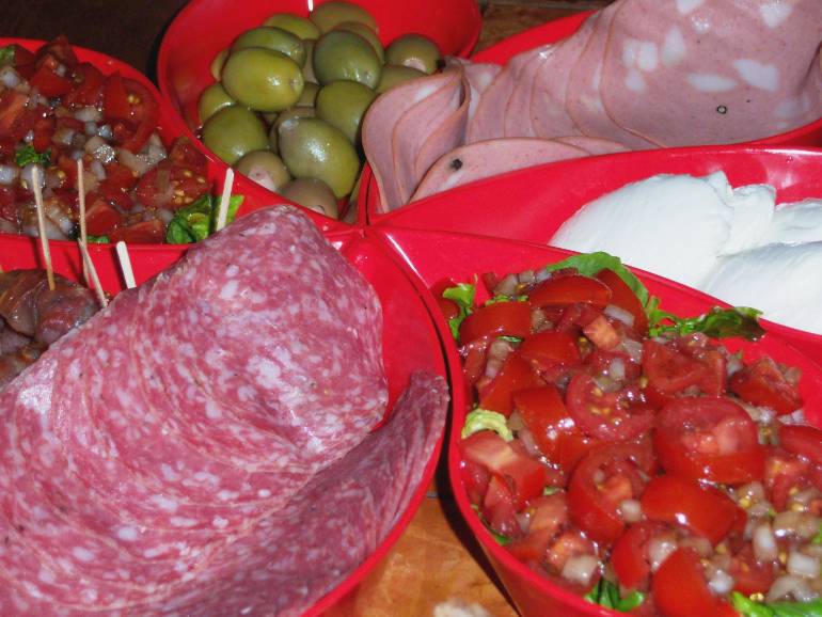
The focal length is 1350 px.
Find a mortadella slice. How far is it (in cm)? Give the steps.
Location: (492, 161)
Edge pixels: (417, 187), (584, 151)
Size in pixels = √((584 - 417)² + (187 - 151)²) = 171 px
Actual size ≈ 5.7 cm
Distance = focal length × actual size / size in pixels = 1350 × 5.7 / 171 = 45.0 cm
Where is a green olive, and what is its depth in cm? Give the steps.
Location: (263, 79)
Edge pixels: (223, 67), (301, 90)
Size in pixels = √((301 - 223)² + (90 - 67)²) = 81 px
Actual size ≈ 3.0 cm
Distance = focal length × actual size / size in pixels = 1350 × 3.0 / 81 = 50.0 cm
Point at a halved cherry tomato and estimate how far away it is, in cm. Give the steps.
Location: (709, 441)
Edge pixels: (657, 422), (764, 461)
Size in pixels = √((764 - 657)² + (461 - 422)²) = 114 px
Actual size ≈ 3.0 cm
Distance = focal length × actual size / size in pixels = 1350 × 3.0 / 114 = 35.5 cm
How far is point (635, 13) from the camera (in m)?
0.480
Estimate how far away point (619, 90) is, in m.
0.492
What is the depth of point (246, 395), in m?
0.364
